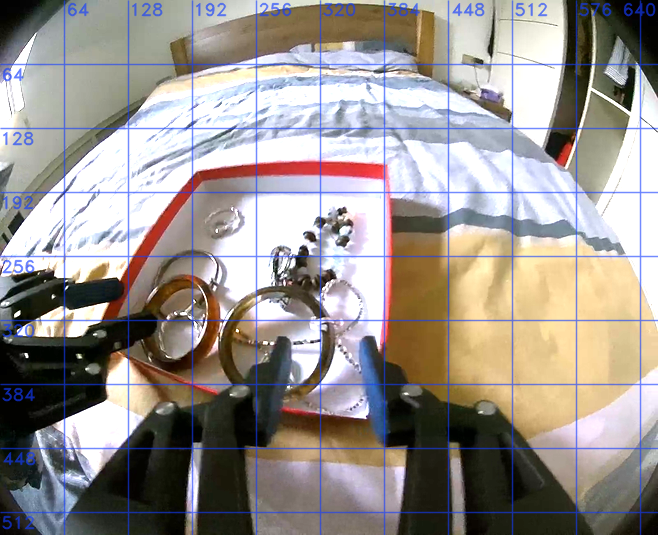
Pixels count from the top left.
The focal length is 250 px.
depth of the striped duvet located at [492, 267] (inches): 7
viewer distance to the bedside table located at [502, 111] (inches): 41
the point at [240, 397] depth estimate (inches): 3
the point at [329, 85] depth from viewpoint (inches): 26
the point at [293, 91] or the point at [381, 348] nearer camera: point at [381, 348]
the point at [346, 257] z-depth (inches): 8
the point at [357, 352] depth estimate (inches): 6
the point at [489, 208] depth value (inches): 8
